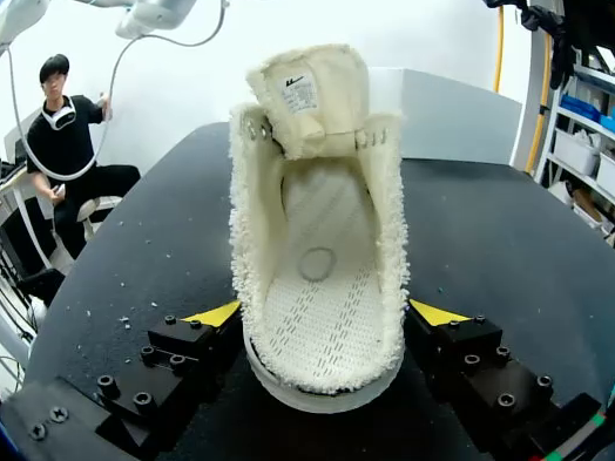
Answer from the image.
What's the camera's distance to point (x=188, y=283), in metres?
0.151 meters
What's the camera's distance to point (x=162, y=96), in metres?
1.182 meters
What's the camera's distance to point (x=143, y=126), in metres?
1.265 meters
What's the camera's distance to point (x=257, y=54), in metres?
1.150 meters
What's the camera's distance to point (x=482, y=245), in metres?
0.179 meters
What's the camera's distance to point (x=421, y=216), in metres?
0.219 meters
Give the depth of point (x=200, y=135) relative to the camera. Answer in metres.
0.505 meters
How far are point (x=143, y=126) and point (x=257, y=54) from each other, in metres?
0.863 meters
